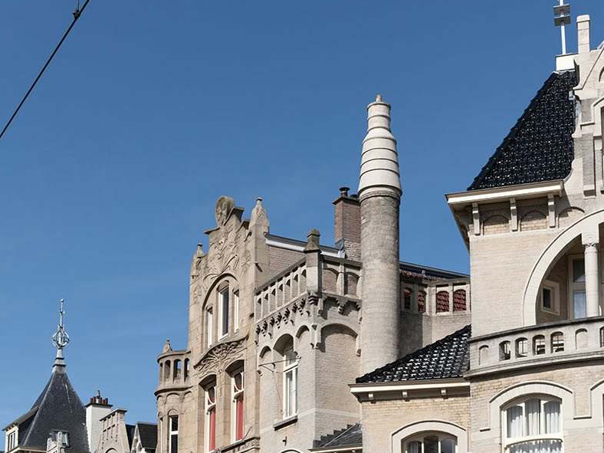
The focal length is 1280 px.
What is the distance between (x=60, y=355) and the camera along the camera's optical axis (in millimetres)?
65974

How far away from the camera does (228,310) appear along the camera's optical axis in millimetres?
40093

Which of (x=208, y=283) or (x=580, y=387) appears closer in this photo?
(x=580, y=387)

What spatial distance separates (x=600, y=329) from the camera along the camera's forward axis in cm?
2565

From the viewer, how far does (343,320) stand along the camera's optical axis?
1347 inches

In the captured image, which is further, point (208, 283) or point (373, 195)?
point (208, 283)

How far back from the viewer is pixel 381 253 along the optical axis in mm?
33369

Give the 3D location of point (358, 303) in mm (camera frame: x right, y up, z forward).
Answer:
(1505, -2077, 34481)

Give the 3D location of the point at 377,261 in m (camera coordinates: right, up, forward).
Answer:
(1.95, -0.92, 33.36)

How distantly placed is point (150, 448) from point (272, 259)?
13753mm

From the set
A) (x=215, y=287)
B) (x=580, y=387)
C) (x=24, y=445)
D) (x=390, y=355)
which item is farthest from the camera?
(x=24, y=445)

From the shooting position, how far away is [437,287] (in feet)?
115

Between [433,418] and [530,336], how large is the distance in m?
3.72

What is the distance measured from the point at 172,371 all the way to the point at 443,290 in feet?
37.4

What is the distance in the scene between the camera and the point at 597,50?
96.9 feet

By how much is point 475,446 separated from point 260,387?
10793mm

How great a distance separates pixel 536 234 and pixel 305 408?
26.6ft

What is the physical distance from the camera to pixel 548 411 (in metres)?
26.4

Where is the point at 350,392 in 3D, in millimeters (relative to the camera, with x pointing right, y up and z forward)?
(1285, -4407, 34034)

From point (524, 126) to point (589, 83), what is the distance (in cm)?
226

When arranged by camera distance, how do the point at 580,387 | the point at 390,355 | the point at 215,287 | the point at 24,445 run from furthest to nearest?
1. the point at 24,445
2. the point at 215,287
3. the point at 390,355
4. the point at 580,387

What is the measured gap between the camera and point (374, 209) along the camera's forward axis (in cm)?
3381

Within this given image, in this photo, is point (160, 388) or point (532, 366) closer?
point (532, 366)
